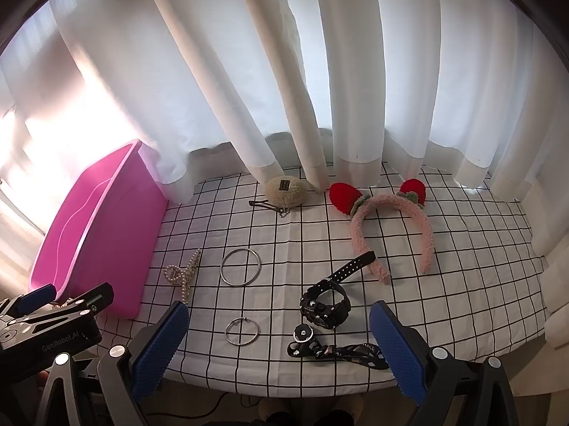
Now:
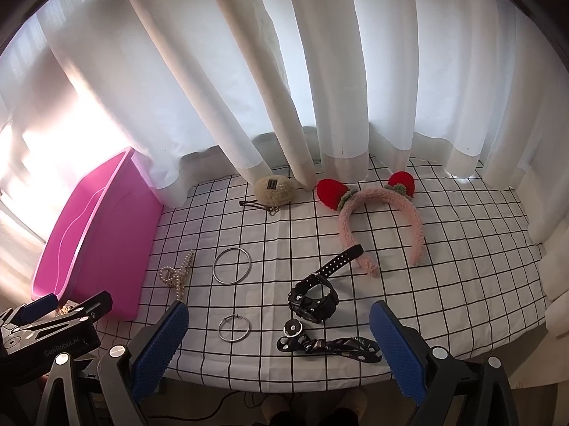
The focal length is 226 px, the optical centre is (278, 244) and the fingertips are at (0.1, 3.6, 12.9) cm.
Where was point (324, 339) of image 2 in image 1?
[335, 345]
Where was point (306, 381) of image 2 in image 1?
[315, 386]
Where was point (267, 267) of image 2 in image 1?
[277, 270]
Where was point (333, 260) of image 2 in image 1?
[346, 266]
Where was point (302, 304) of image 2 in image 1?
[315, 310]
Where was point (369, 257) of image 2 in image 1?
[381, 263]
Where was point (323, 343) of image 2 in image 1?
[334, 349]
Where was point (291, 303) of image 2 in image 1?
[303, 309]
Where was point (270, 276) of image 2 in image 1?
[281, 280]
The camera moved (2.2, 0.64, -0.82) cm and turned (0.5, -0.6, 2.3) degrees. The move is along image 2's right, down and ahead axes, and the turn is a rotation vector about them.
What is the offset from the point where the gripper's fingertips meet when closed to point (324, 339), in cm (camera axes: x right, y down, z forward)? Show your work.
In image 1: (335, 345)
Lens distortion: too large to triangulate
Depth ≈ 29.2 cm
Right of the camera ≈ 6.5 cm
Down from the camera ≈ 13.2 cm
Offset = (right, down, depth) − fingertips = (6.5, 13.2, 29.2) − (0.1, 3.6, 12.9) = (6.4, 9.6, 16.3) cm
Between the fingers? no
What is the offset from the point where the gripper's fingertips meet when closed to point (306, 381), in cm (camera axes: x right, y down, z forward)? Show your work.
In image 1: (315, 386)
Lens distortion: too large to triangulate
Depth ≈ 26.7 cm
Right of the camera ≈ 3.9 cm
Down from the camera ≈ 18.6 cm
Offset = (right, down, depth) − fingertips = (3.9, 18.6, 26.7) − (0.1, 3.6, 12.9) = (3.8, 15.0, 13.8) cm
Between the fingers? no
